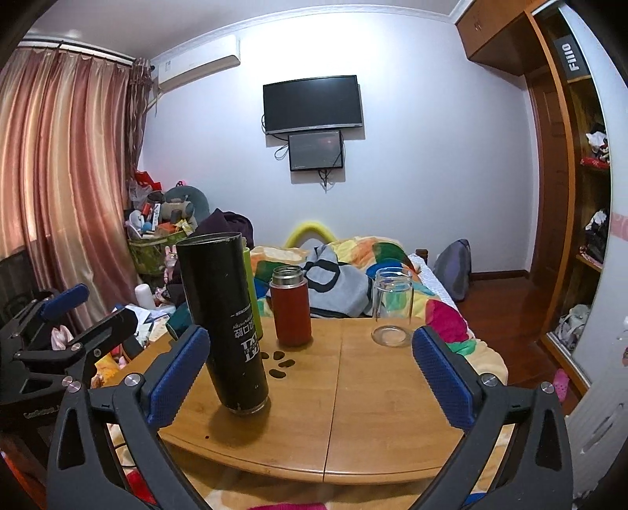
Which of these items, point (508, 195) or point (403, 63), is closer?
point (403, 63)

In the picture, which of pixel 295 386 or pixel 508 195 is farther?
pixel 508 195

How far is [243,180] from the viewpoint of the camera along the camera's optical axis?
6.178 feet

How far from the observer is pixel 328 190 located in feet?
5.99

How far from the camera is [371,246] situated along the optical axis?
1.05 meters

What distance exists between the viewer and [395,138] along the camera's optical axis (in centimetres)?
161.0

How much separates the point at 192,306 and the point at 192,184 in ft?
6.92

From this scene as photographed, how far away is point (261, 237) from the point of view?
2023mm

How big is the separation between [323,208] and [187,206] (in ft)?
3.70

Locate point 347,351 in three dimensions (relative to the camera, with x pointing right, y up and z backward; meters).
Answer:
(0.063, -0.144, -0.365)

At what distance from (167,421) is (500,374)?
553 millimetres

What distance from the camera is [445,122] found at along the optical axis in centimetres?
148.6

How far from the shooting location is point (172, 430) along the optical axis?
0.663 feet

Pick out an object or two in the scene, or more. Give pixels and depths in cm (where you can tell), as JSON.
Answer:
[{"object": "red flask", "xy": [291, 306], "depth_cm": 37.2}, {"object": "clear glass jar", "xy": [391, 308]}]

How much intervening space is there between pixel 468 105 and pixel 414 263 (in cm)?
156.6

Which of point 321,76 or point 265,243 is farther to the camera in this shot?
point 265,243

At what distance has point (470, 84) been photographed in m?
1.31

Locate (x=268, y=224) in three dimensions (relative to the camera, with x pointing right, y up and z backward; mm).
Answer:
(-327, 305, -1977)
